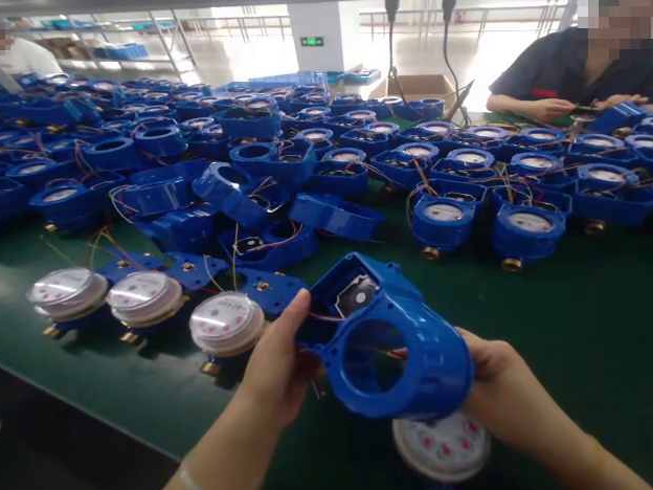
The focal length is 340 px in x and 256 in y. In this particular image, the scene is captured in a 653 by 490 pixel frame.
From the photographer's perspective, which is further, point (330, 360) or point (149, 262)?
point (149, 262)

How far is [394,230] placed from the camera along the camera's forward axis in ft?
1.96

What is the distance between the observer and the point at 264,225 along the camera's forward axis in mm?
547

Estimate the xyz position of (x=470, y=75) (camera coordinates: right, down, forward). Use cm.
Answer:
(319.3, -494.1, 641.2)

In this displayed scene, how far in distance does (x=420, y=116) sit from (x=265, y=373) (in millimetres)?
995

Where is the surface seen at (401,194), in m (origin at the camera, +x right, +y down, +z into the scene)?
(0.145, -0.128, 0.625)

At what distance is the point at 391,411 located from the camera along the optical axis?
0.727ft

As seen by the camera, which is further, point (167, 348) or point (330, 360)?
point (167, 348)

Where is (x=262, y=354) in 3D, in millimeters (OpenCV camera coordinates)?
(-49, 111, 299)

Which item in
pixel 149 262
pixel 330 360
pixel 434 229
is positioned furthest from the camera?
pixel 149 262

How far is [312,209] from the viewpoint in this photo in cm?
52.7

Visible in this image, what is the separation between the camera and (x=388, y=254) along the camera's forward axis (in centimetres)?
55.6

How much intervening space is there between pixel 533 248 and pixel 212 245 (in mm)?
480

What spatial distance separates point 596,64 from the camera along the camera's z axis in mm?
795

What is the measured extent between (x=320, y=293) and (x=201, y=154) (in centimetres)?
61.6

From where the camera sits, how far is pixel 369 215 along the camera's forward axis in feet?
1.83

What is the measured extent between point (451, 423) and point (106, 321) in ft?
1.47

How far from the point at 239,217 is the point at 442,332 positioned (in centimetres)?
38.3

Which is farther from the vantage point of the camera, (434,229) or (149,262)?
(149,262)

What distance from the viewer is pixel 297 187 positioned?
1.927 ft

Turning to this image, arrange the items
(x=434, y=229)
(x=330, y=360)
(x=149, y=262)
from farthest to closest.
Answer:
(x=149, y=262) → (x=434, y=229) → (x=330, y=360)

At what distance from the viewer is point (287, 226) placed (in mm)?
546

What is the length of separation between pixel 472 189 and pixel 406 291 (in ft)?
1.12
